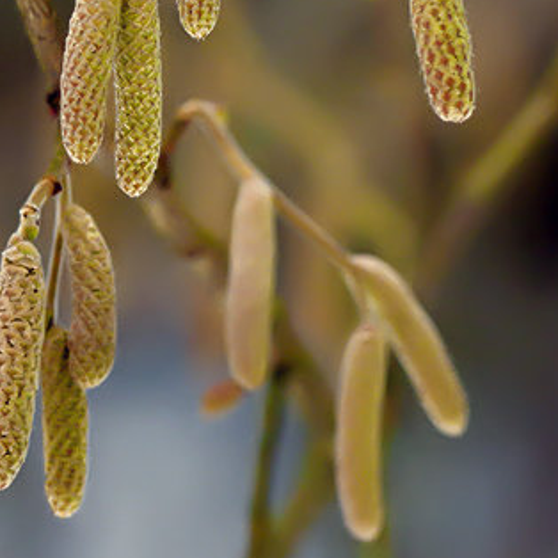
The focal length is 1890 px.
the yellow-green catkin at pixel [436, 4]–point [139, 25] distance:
3.1 centimetres
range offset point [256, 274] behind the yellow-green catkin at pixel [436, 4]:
3.0 centimetres
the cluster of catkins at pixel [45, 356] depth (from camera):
20.8 centimetres
